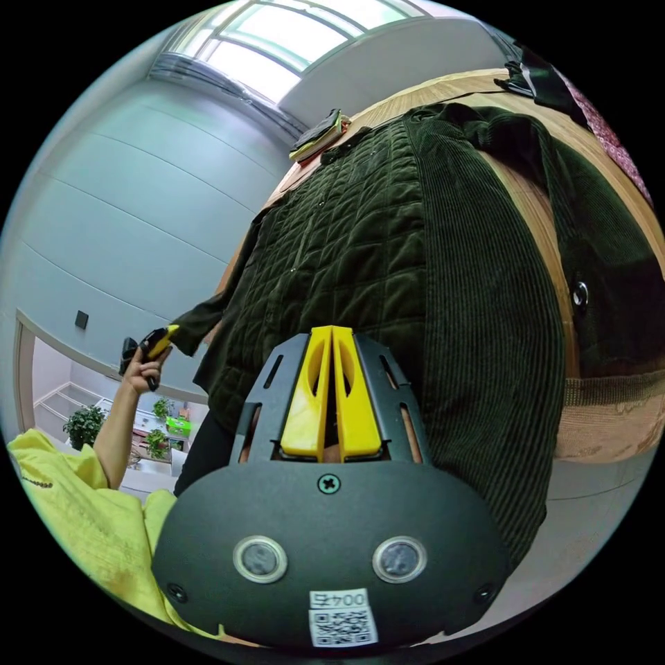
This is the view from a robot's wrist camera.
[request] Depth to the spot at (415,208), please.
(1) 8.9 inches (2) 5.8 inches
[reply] 2
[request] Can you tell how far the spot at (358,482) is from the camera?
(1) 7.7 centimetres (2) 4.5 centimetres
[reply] 2
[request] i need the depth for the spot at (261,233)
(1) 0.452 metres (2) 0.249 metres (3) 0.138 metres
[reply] 1
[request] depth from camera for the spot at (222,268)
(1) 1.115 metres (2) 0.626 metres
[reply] 1
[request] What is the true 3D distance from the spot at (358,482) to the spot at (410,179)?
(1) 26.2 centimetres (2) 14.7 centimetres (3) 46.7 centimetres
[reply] 1
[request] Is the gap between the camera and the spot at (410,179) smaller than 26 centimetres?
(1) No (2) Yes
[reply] 2
